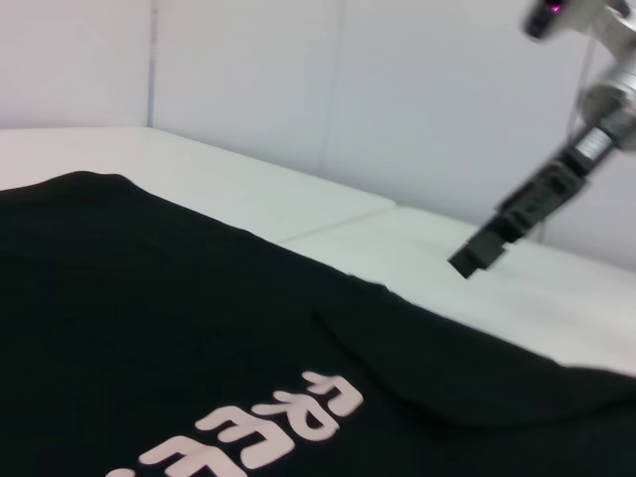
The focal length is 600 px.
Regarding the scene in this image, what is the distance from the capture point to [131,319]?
0.440 meters

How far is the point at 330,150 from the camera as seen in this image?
0.970 m

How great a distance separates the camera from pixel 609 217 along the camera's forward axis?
78.7 cm

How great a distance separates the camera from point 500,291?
2.040ft

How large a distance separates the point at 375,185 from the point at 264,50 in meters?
0.288

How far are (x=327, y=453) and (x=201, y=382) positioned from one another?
95 mm

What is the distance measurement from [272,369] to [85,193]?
1.219 feet

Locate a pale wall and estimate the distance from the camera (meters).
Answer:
(397,89), 0.892 meters

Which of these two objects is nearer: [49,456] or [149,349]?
[49,456]

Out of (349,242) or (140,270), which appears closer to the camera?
(140,270)

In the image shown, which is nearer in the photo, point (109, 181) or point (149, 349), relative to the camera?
point (149, 349)

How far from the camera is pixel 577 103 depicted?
77.9 centimetres

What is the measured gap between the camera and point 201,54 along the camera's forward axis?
41.40 inches

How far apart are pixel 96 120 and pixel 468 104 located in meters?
0.638

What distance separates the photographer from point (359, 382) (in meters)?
0.408

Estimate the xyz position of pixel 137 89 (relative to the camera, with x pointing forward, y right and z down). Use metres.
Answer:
(1.104, -0.314, -0.277)

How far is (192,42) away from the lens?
1.054 metres

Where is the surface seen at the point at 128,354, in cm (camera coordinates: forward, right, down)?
(39.7, -11.9, 7.3)
